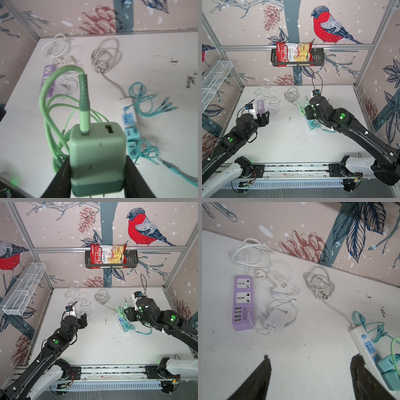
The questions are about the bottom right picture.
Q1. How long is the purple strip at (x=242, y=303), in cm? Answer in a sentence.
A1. The span of the purple strip at (x=242, y=303) along its longest direction is 16.1cm.

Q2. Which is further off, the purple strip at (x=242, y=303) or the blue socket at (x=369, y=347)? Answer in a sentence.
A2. Of the pair the purple strip at (x=242, y=303) and the blue socket at (x=369, y=347), the one farther out is the blue socket.

